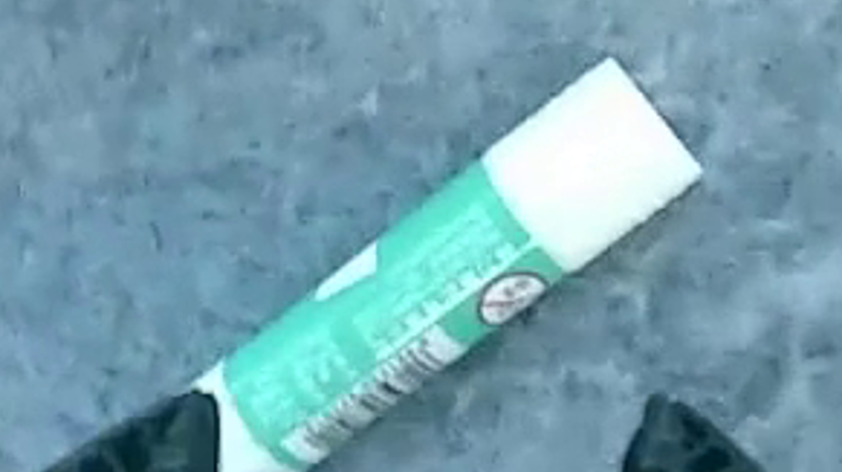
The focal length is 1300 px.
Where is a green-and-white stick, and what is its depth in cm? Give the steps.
Pixel: (447, 296)
Edges: (382, 232), (470, 350)
Span in pixels = sqrt((470 - 382)^2 + (350 - 232)^2) = 147 px
True span ≈ 2.0 cm
Depth = focal length * true span / span in pixels = 1300 * 2.0 / 147 = 17.7 cm
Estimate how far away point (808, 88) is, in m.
0.174
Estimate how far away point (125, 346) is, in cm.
21.1
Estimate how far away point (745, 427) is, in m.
0.170
